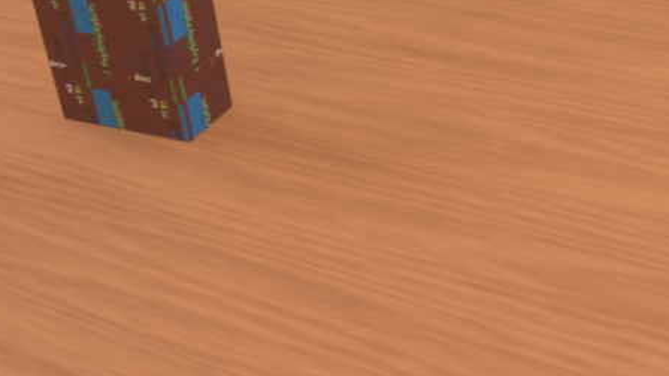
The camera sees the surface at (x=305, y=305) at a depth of 523 millimetres.
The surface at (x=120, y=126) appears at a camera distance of 673 millimetres.
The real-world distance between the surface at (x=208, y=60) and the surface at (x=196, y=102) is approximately 24 millimetres.
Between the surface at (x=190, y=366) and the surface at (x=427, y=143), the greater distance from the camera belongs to the surface at (x=427, y=143).
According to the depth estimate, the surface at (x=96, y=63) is 656 millimetres from the camera.
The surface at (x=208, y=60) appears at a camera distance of 654 millimetres.
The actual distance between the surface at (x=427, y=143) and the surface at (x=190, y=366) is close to 191 millimetres.
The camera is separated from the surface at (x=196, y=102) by 651 millimetres.
